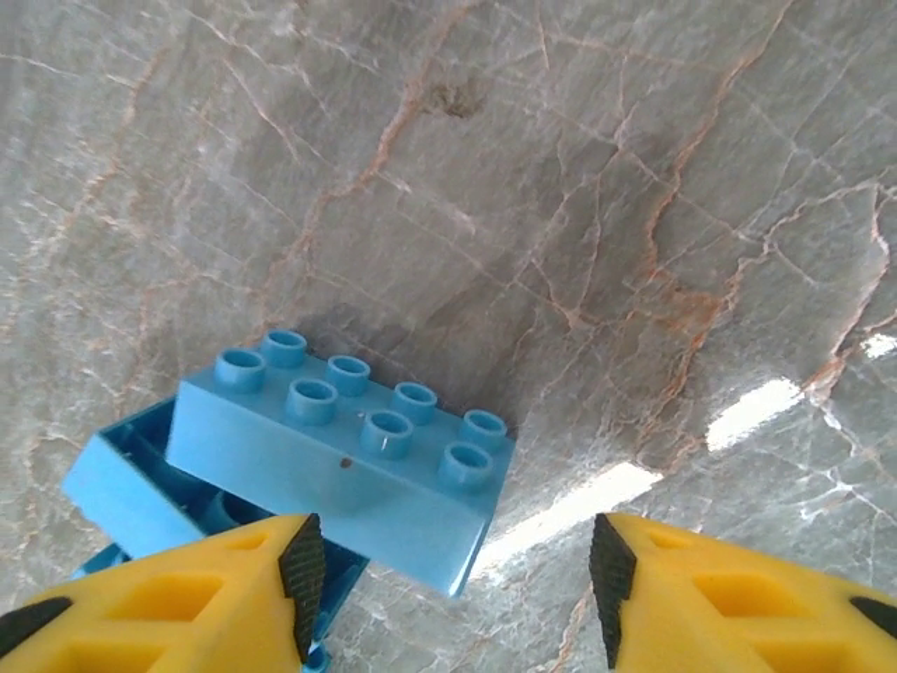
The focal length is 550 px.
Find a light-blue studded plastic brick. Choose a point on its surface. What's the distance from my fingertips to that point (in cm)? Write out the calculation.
Where the fingertips would meet: at (456, 538), depth ≈ 9.3 cm
Light-blue studded plastic brick: at (290, 431), depth ≈ 9.9 cm
Forward = object depth - fingertip depth = 9.9 - 9.3 = 0.6 cm
Right of the fingertips ≈ -3.0 cm
Down from the fingertips ≈ -1.7 cm
Distance = √(forward² + right² + down²) = √(0.6² + (-3.0)² + (-1.7)²) = 3.5 cm
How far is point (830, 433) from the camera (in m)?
0.106
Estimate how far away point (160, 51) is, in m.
0.121
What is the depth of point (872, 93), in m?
0.091
